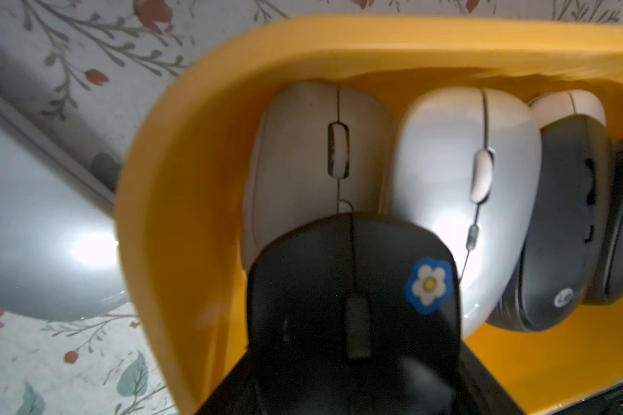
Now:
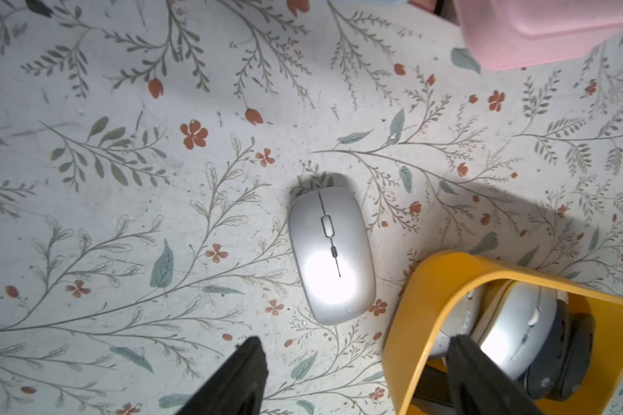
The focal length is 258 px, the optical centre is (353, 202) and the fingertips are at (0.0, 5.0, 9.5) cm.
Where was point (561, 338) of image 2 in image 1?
[590, 200]
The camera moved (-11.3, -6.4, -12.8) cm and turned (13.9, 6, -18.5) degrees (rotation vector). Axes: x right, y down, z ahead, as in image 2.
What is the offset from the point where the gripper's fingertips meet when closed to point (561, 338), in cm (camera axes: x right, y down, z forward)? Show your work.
In image 1: (590, 200)
Lens distortion: small
With the camera's turn undone = (590, 200) rotated by (-13.9, -6, 18.5) degrees = (536, 331)
Parallax in x = 536 - 561 = -25 px
Pixels from centre = 536 - 353 = 183 px
Depth = (focal length · move right - pixels from centre · move ahead) / parallax = (258 · (-11.3) - 183 · (-12.8)) / (-25) = (-2915.4 - (-2342.4)) / (-25) = -573 / (-25) = 22.9 cm
Right of the camera ≈ 18.6 cm
Down from the camera ≈ 11.4 cm
Offset = (right, down, depth) - fingertips = (18.6, 11.4, 22.9) - (0.0, 5.0, 9.5) = (18.6, 6.4, 13.4) cm
If I closed now, would that point be between the fingertips? no
